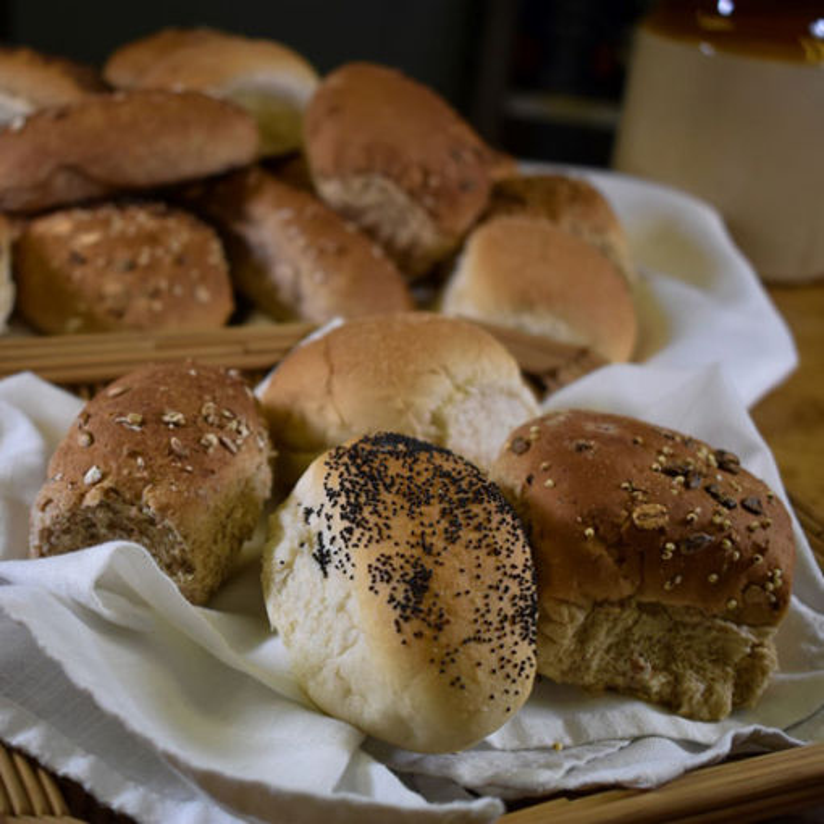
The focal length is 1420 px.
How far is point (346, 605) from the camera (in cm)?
39.5
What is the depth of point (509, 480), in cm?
43.8
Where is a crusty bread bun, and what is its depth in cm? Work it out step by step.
Position in the image: (403, 592)
Edge pixels: (341, 446), (467, 744)
Size in the image = sqrt((467 - 341)^2 + (744 - 446)^2) = 324 px
True size ≈ 9.0 cm
Distance from the camera = focal length * true size / size in the image = 1420 * 9.0 / 324 = 39.4 cm
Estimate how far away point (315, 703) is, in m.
0.401
